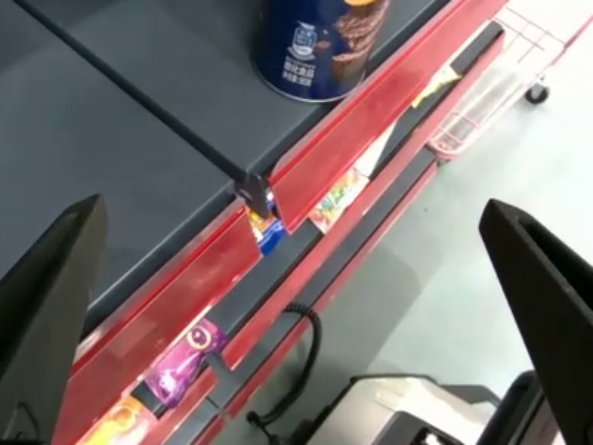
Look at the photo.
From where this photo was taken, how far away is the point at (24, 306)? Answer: Around 9 centimetres.
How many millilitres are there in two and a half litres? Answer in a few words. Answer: 2,500 millilitres
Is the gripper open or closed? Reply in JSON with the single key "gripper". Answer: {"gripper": "open"}
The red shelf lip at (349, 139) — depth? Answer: Around 30 centimetres.
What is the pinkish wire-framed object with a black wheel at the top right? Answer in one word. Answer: Cart
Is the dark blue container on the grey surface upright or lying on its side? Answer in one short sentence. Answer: The dark blue container is standing upright.
